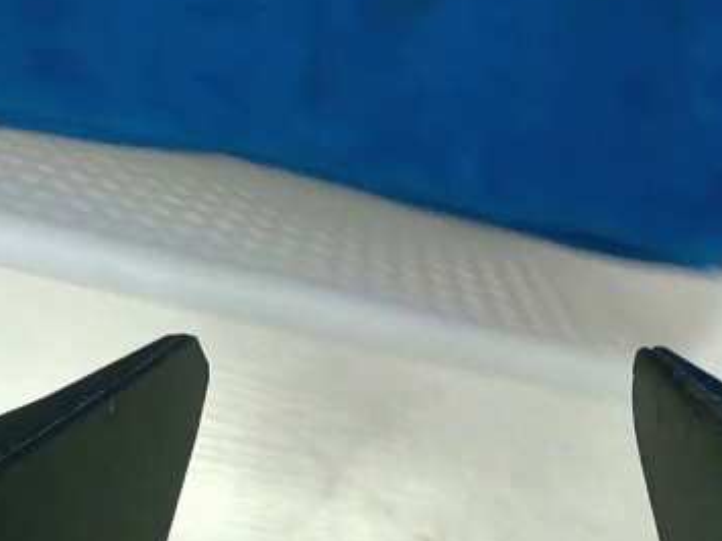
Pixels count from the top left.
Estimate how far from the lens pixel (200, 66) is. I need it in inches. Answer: Looks like 9.2 inches.
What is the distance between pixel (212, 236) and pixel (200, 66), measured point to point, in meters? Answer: Estimated: 0.107 meters.
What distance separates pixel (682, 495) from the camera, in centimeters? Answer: That's 11.5 centimeters.
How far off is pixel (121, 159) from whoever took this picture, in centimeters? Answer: 26.6 centimeters.
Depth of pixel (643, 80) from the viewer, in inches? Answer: That's 8.4 inches.
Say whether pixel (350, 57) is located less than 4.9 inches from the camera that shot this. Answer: nope
